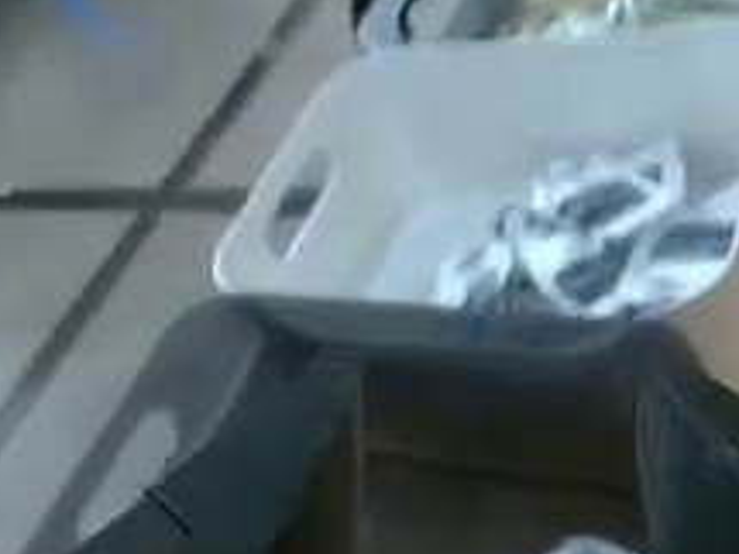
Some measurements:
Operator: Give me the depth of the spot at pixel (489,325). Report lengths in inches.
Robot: 14.0 in or so.
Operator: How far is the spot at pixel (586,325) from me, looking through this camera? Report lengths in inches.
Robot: The spot at pixel (586,325) sits about 13.1 in away.
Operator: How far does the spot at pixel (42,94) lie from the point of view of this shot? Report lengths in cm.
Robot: That's 287.1 cm.
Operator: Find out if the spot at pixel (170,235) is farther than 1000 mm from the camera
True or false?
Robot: True.
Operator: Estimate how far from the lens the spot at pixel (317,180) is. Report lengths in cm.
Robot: Close to 47.8 cm.
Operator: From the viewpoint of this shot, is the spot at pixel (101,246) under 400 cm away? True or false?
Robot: True.
